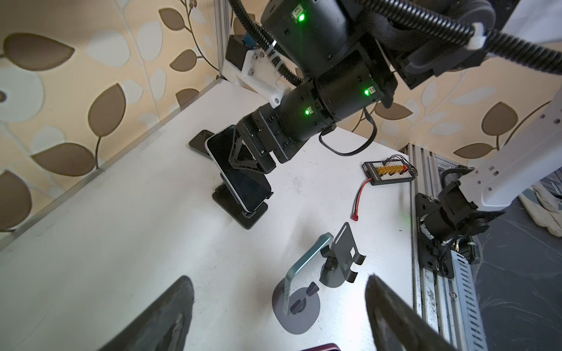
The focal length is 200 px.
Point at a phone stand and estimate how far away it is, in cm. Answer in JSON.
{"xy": [342, 254], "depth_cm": 33.0}
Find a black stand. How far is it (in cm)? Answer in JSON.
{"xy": [223, 196], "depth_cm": 43.8}
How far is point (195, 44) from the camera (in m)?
0.597
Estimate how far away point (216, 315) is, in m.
0.319
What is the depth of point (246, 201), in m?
0.361
